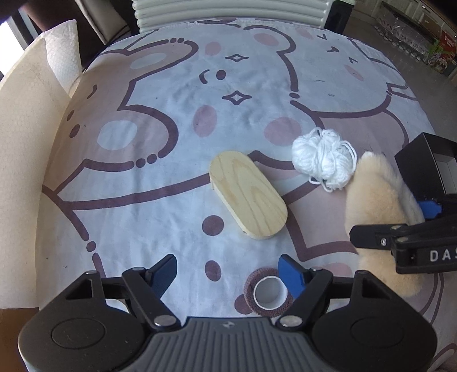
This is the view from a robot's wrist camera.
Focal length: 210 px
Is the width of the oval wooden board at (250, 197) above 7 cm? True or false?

false

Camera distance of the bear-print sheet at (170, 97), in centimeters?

25.6 cm

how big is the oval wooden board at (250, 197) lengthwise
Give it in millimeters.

93 mm

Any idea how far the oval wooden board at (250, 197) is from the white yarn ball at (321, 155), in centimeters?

8.2 cm

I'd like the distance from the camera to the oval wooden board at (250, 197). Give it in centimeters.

19.2 cm

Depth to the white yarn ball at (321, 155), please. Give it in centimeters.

18.9 cm

